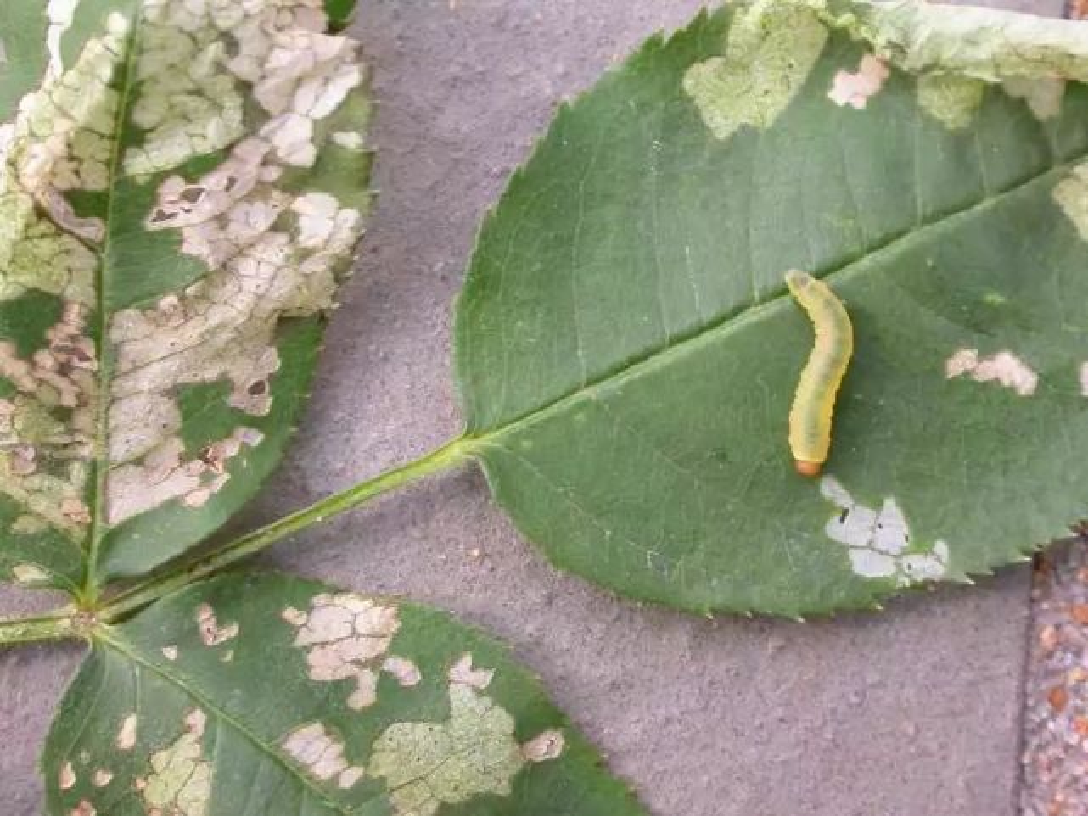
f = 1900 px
Checking: how far is the spot at pixel (535, 234) from my camera right now? Answer in millimeters.
=> 128
What depth would a depth sensor at the camera report for the leaf stem located at (282, 530)? Answer in millimeters.
=> 131
Camera distance of the spot at pixel (779, 684)? Answer in millimeters.
=> 133
How far does the camera sit from the spot at pixel (511, 455)? Answer in millimeters.
=> 129
